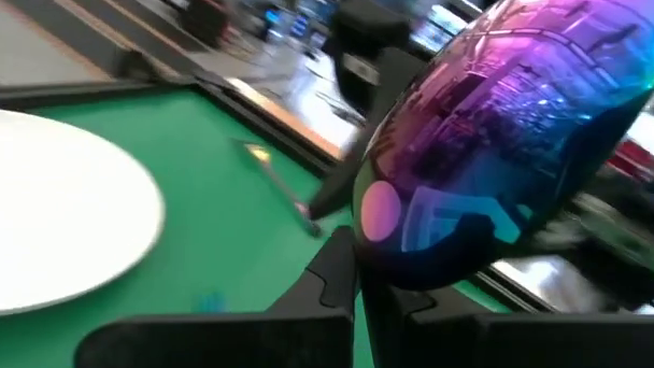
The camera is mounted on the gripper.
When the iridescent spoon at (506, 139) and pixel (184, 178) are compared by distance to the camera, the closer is the iridescent spoon at (506, 139).
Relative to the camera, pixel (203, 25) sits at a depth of 373.6 centimeters.
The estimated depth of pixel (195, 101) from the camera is 55.5 centimeters.
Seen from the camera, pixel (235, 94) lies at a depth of 62.2 centimeters.
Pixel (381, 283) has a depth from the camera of 7.6 centimeters.
